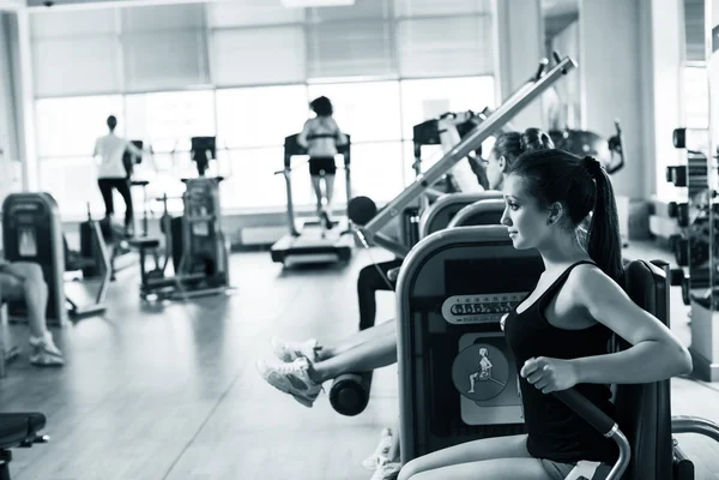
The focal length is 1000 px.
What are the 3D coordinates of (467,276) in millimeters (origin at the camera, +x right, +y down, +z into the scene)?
(290, 98, 2666)

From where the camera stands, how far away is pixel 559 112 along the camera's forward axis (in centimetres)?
820

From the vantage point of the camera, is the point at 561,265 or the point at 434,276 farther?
the point at 434,276

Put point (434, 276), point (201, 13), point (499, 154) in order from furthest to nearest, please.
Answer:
point (201, 13) > point (499, 154) > point (434, 276)

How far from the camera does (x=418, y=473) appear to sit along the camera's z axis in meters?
1.94

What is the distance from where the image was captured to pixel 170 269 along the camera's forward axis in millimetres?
9906

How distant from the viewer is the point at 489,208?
135 inches

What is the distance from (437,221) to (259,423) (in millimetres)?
1086

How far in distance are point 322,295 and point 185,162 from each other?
5609 mm

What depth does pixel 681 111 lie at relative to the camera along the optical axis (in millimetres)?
10156

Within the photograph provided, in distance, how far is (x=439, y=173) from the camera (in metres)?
3.61

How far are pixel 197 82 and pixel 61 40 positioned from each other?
180 centimetres

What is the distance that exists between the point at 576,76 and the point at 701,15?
10.3 m

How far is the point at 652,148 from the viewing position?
34.1 feet

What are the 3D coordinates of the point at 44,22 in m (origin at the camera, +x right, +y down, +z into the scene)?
(-3.92, -2.71, 12.44)

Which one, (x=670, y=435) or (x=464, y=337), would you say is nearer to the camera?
(x=670, y=435)

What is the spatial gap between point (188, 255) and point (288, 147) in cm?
216

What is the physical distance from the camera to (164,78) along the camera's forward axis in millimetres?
12391

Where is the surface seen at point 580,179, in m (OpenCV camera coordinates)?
(0.39, -0.11, 1.77)

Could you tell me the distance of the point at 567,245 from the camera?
1787mm

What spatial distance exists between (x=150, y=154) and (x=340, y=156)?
3.00m

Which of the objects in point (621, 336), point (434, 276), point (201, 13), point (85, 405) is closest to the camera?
point (621, 336)

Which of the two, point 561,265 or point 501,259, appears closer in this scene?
point 561,265
